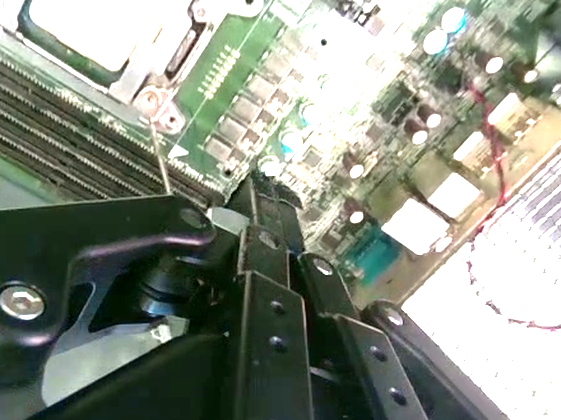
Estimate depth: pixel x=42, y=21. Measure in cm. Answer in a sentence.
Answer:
I'd say 17.9 cm.
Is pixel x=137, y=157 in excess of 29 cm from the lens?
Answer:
Nope
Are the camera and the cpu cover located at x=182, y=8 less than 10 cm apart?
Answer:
Nope
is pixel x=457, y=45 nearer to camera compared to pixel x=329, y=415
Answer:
Nope
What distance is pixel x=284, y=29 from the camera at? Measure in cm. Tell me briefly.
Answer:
Maybe 19.6 cm.
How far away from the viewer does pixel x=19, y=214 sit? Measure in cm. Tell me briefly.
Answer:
Somewhere near 8.1 cm.
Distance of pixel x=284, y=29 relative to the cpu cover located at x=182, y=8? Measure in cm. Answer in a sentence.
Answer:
It comes to 3.9 cm.
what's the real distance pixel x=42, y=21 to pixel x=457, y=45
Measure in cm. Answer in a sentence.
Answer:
I get 15.7 cm.
